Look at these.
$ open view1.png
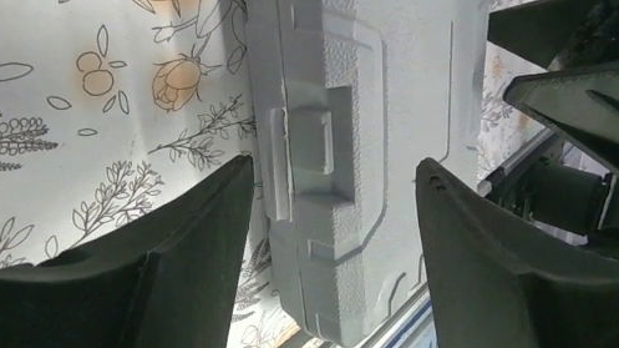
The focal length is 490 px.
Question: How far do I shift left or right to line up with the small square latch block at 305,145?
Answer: Left by 0.010 meters

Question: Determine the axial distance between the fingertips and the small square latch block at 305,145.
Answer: Around 0.018 meters

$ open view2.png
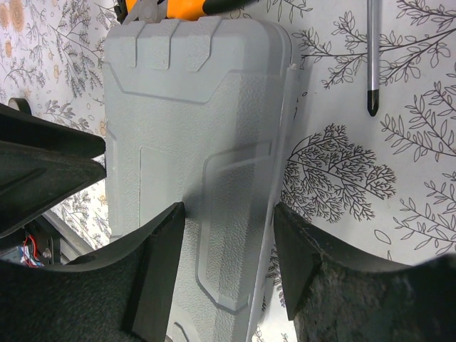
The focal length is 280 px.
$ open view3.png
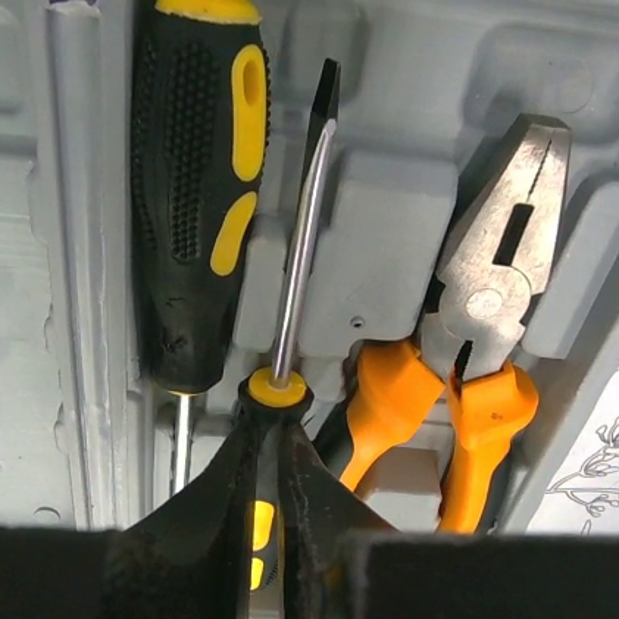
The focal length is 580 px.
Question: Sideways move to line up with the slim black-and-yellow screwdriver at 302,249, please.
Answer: Right by 0.007 meters

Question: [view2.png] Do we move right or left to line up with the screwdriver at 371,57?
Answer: Right

